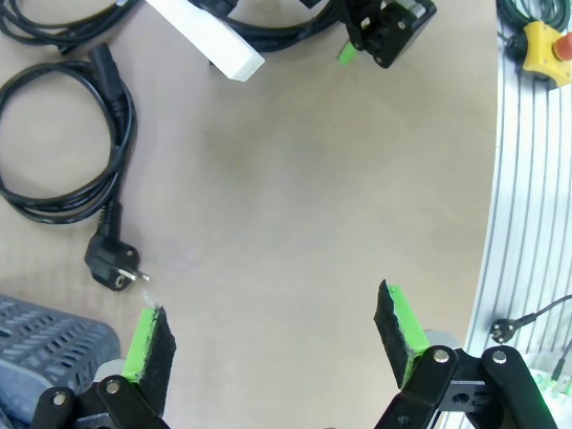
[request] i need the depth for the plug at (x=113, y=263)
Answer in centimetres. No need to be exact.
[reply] Estimated at 26 cm.
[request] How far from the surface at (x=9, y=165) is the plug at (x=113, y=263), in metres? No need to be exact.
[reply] Best guess: 0.15 m.
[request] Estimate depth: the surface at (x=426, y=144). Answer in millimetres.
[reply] Estimated at 304 mm.
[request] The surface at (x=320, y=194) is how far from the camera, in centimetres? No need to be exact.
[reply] I'd say 30 cm.
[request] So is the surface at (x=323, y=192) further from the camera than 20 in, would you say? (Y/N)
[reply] N
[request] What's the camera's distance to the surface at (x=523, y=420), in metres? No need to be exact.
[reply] 0.07 m.
